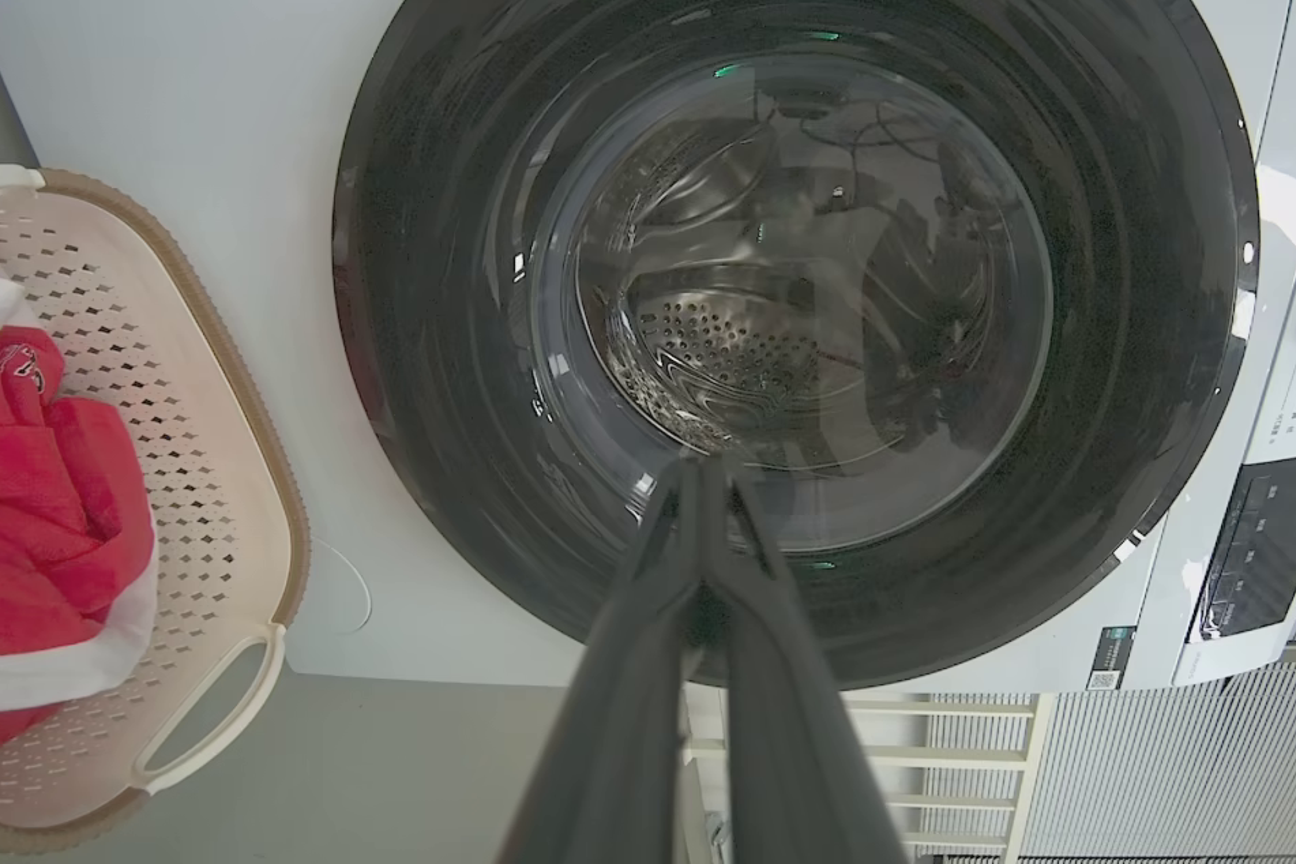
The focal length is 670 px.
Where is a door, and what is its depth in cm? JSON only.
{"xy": [449, 293], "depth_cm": 35.0}
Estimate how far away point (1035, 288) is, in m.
0.354
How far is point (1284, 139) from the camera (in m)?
0.287
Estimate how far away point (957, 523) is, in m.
0.389
